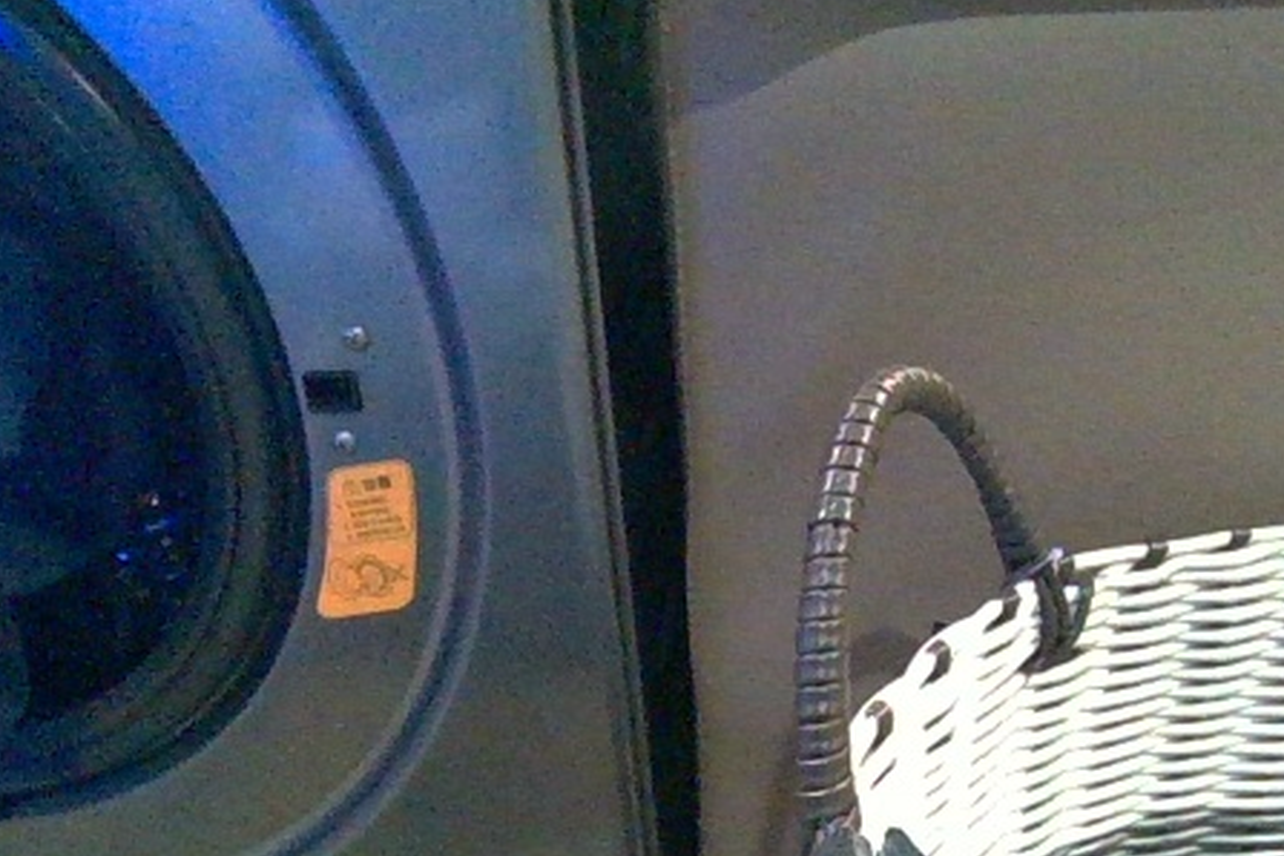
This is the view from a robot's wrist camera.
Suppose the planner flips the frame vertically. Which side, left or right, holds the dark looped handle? Right
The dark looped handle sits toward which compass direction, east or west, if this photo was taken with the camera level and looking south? West
